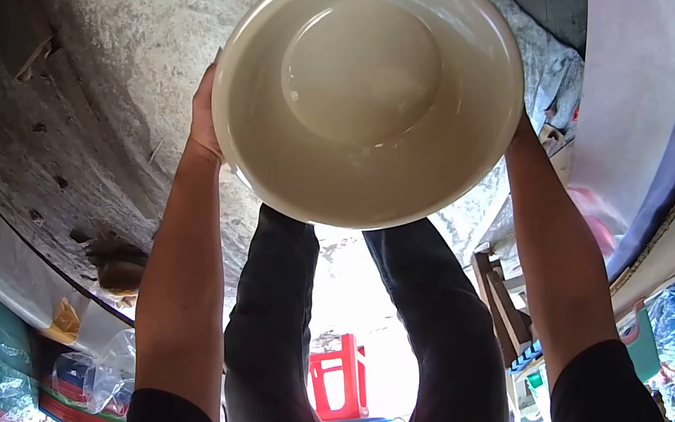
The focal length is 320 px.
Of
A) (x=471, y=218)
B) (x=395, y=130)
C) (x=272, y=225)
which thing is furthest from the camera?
(x=471, y=218)

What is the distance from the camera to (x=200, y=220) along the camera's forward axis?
0.952 ft

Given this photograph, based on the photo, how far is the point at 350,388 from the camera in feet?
4.517

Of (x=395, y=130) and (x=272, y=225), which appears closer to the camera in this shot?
(x=395, y=130)

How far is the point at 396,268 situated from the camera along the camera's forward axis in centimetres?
50.6

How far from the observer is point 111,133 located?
56.1 cm

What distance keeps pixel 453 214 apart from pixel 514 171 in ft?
1.708

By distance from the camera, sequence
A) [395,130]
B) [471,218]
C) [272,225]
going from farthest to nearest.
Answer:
1. [471,218]
2. [272,225]
3. [395,130]

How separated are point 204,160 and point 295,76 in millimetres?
153

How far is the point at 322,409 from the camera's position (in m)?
1.533

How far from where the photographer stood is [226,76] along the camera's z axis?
256mm

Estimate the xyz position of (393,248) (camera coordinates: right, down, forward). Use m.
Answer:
(0.094, 0.064, 0.526)

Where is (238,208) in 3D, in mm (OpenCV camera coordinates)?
(-244, -3, 759)

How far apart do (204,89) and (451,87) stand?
288mm

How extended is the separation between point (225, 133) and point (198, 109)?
1.85 inches

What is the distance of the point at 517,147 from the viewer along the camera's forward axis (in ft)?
1.085

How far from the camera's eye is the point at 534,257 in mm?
274

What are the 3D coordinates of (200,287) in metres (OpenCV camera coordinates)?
(-0.124, 0.071, 0.265)

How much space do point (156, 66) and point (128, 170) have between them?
0.930 feet

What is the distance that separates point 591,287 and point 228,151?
37.9cm

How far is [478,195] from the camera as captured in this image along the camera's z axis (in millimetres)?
790
